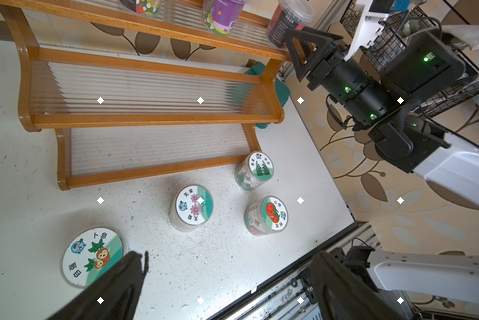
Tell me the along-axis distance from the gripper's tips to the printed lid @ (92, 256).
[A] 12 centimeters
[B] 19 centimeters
A

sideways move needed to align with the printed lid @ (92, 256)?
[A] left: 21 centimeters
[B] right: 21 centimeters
A

